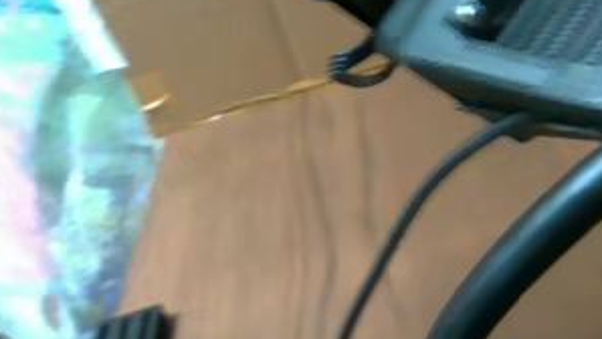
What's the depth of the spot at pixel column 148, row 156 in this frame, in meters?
Roughly 0.955 m.
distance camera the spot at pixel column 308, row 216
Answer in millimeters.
Roughly 651 mm.
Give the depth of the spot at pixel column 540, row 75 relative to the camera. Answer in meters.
I'd say 0.141 m.
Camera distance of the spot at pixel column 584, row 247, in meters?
The depth is 0.494 m.
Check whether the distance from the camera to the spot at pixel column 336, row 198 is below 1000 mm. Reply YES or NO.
YES
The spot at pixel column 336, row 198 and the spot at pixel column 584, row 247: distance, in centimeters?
The distance is about 25.1 cm.
